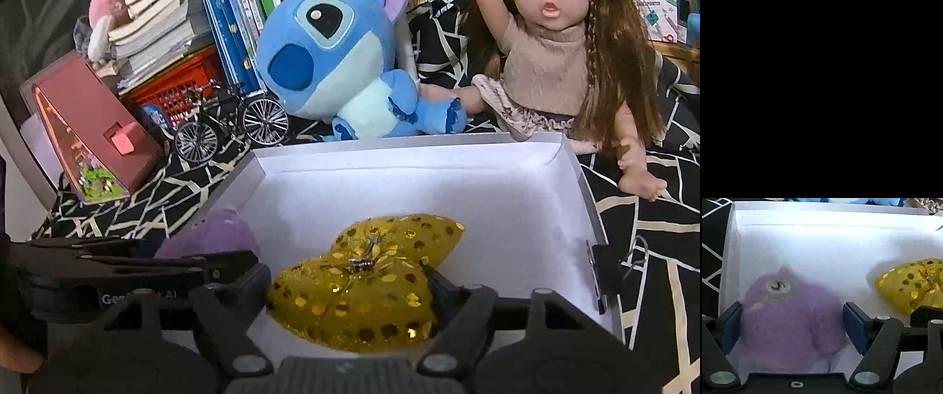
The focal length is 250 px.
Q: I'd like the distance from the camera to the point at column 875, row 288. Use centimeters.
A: 22.6
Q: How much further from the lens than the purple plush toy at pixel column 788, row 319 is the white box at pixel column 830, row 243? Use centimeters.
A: 11.6
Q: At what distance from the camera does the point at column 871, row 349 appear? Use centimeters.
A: 8.1
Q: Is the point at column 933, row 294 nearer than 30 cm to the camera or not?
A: yes
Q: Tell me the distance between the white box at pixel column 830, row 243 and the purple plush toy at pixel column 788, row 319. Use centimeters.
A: 13.7
